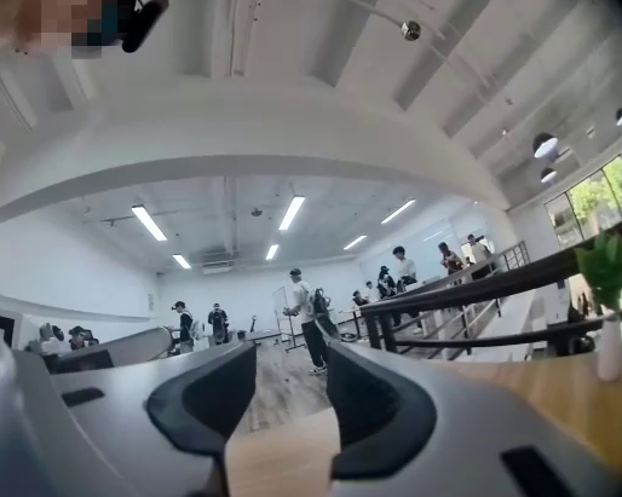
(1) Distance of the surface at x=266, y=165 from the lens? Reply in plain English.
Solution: Close to 132 cm.
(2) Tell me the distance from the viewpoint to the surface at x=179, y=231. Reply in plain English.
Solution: The surface at x=179, y=231 sits about 371 cm away.
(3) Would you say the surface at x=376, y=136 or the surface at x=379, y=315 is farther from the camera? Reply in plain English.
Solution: The surface at x=376, y=136 is farther.
